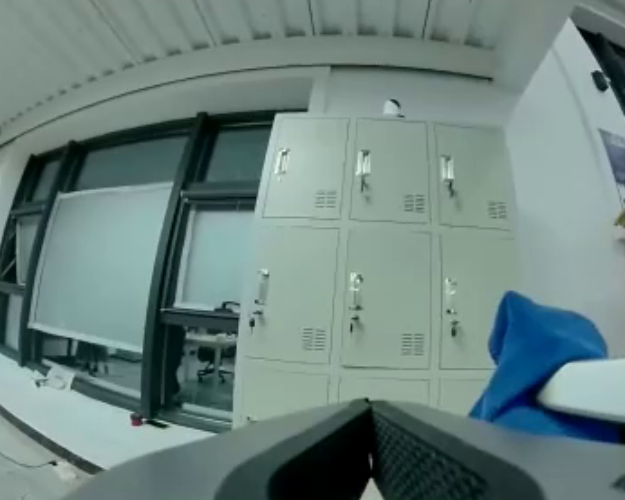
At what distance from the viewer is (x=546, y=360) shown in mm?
97

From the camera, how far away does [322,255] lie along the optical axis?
0.86 m

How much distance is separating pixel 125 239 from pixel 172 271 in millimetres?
584

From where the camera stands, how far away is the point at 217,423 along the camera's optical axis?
1.51 meters

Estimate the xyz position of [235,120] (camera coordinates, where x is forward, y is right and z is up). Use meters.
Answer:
(2.182, -0.659, 1.072)

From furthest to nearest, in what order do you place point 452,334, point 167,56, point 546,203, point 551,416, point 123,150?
1. point 123,150
2. point 167,56
3. point 546,203
4. point 452,334
5. point 551,416

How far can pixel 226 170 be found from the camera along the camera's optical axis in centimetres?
212.6

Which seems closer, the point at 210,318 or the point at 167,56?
the point at 210,318

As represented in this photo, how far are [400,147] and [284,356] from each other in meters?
0.82

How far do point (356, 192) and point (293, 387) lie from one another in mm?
657

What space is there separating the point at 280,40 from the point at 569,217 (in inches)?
89.89

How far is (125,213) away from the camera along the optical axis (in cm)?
209.1

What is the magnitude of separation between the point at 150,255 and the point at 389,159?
179.3cm

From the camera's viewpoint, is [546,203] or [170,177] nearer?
[546,203]

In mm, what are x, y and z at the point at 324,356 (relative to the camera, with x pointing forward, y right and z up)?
(776, 28, -316)

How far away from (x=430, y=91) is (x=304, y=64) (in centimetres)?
87.5

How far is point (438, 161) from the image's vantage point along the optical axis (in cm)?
88.6

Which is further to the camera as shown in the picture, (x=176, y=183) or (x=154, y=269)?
(x=176, y=183)

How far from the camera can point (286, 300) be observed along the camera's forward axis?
33.31 inches

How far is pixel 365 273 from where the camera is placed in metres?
0.82

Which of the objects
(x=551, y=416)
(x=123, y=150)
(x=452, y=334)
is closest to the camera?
(x=551, y=416)

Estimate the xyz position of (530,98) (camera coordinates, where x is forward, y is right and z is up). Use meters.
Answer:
(1.429, 1.497, 1.139)

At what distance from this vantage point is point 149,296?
1.74 m
